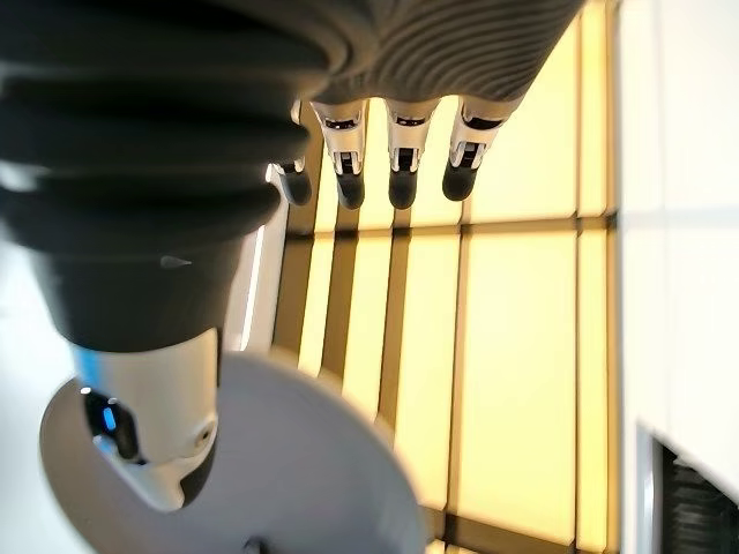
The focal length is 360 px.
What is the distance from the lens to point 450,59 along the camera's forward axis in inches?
3.01

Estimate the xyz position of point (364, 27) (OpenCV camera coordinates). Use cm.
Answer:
(0.2, -4.5, 6.2)

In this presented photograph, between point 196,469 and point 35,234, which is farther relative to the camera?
point 196,469

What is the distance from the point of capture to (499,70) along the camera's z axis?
0.267 feet

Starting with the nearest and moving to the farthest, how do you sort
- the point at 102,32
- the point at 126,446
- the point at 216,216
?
the point at 102,32, the point at 216,216, the point at 126,446

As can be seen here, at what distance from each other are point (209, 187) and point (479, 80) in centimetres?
6.5

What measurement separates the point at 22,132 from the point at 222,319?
0.04 metres

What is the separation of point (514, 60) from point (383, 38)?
0.102 feet

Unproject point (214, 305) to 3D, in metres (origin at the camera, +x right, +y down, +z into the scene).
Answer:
(-0.028, 0.002, 0.074)

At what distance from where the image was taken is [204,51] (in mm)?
48

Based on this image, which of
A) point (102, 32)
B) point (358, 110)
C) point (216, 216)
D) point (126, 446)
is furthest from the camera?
point (358, 110)

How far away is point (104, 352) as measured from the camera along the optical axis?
0.07 m

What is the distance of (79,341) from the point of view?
0.227 ft

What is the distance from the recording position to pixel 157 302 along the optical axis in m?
0.07

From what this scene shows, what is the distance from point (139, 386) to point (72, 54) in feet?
0.20

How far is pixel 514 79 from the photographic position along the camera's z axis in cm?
8.5

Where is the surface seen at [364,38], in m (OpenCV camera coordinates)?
(0.002, -0.045, 0.065)

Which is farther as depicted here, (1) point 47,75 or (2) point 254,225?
(2) point 254,225

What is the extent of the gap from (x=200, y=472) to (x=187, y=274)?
0.09 metres

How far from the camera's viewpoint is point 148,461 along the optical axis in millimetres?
95

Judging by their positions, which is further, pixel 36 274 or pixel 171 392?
pixel 171 392

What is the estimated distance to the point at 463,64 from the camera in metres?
0.08
